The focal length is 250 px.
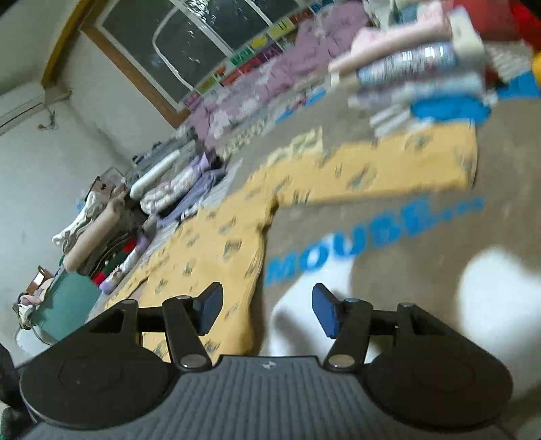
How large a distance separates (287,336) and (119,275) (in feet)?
2.14

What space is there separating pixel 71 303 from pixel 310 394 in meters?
1.52

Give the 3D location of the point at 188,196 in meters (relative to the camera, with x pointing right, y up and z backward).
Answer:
(-0.215, 0.087, -0.659)

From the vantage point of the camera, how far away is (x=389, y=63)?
22.3cm

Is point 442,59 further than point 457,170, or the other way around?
point 442,59

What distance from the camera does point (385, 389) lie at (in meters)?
0.04

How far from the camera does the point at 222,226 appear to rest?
366 mm

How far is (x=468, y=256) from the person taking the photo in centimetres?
10.7

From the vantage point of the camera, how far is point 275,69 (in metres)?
1.28

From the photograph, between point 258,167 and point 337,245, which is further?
point 258,167

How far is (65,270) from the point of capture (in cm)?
106.4

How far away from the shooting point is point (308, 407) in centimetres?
4.2

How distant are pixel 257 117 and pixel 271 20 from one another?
0.88 m

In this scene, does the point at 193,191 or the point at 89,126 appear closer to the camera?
the point at 193,191

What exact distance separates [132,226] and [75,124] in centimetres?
214.8

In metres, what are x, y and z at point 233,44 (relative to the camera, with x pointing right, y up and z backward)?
(-0.237, 1.293, -1.412)

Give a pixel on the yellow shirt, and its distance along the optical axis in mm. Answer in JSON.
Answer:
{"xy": [216, 244], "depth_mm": 336}

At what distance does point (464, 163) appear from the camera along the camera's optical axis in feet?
0.48
